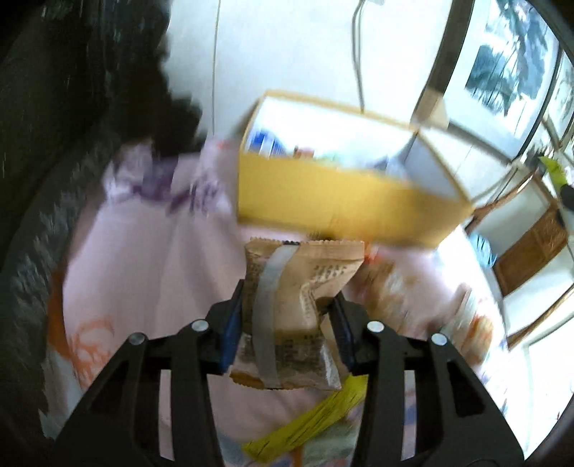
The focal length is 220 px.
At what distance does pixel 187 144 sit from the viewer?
359mm

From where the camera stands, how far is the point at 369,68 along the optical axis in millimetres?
343

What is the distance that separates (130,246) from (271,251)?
0.805 feet

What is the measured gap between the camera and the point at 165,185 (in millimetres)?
317

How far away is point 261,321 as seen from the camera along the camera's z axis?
83mm

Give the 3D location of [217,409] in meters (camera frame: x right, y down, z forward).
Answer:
(-0.065, 0.171, 0.150)

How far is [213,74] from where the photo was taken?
0.330m

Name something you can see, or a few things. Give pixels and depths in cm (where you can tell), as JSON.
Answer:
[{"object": "tan snack packet", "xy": [300, 298], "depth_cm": 8.5}, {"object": "pink tablecloth", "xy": [144, 273], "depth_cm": 22.3}, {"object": "yellow wrapper", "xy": [309, 428]}, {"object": "yellow box", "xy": [334, 201], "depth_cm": 24.2}]

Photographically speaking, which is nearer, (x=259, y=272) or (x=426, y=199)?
(x=259, y=272)

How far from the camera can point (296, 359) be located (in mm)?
82

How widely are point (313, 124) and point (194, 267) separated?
32.5 centimetres

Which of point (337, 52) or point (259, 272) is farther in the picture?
point (337, 52)

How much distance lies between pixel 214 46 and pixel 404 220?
43.0 cm

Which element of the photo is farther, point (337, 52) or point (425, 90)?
point (425, 90)

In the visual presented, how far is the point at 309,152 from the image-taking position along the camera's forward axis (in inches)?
16.68

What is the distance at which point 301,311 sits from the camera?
0.274ft

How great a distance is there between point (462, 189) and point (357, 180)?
193 millimetres

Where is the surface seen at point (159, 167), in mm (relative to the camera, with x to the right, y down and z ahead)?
(-229, -112, 343)
